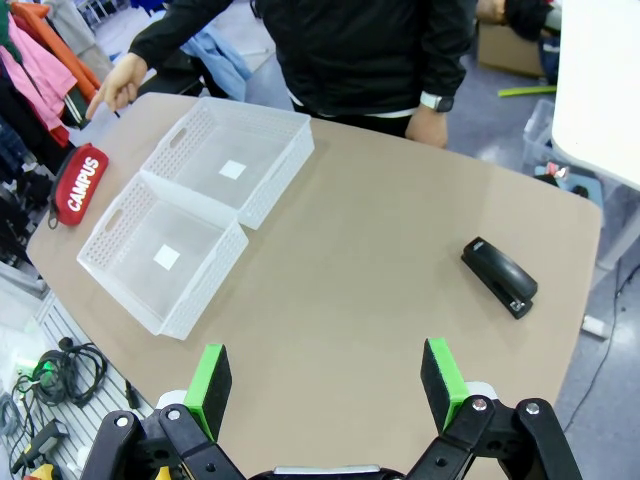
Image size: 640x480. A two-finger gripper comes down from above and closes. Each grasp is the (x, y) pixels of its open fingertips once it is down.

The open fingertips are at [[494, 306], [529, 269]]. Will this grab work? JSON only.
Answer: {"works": true}

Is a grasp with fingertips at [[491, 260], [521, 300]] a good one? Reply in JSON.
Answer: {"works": false, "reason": "too_narrow"}

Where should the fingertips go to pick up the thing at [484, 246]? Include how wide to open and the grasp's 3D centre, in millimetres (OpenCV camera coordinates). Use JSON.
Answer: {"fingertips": [[477, 287], [525, 264]], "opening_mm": 77, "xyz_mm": [236, 37, 431]}

